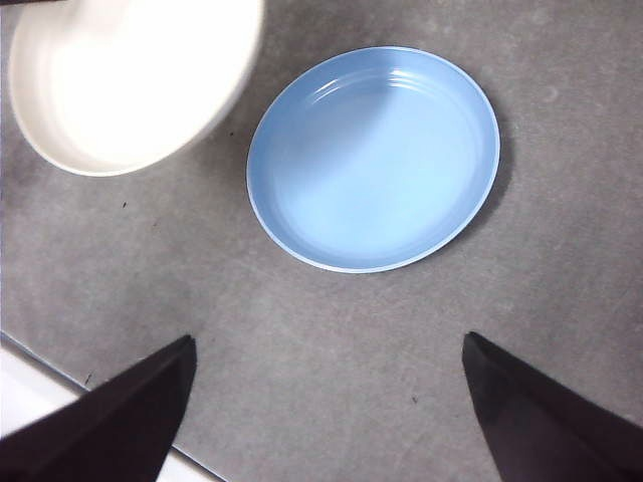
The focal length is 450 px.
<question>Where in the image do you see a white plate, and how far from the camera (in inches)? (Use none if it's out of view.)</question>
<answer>(131, 75), 13.9 inches</answer>
